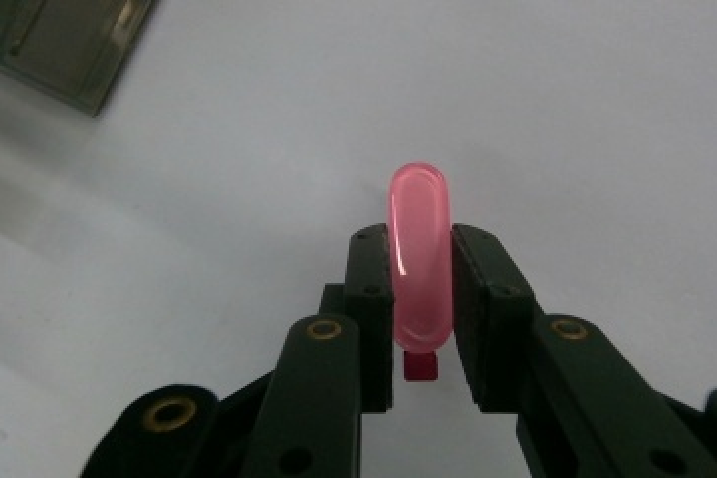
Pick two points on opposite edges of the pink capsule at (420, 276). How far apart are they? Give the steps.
True size ≈ 4.4 cm
Edges: (417, 164), (424, 377)
Apparent size = √((424 - 417)² + (377 - 164)²) = 213 px
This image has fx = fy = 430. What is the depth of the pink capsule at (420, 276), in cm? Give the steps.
Depth = focal length · true size / apparent size = 430 · 4.4 / 213 = 8.9 cm
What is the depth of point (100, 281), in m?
0.144
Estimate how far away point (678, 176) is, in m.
0.134
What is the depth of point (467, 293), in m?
0.083
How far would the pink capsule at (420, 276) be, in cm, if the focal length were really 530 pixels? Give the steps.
Depth = focal length · true size / apparent size = 530 · 4.4 / 213 = 10.9 cm
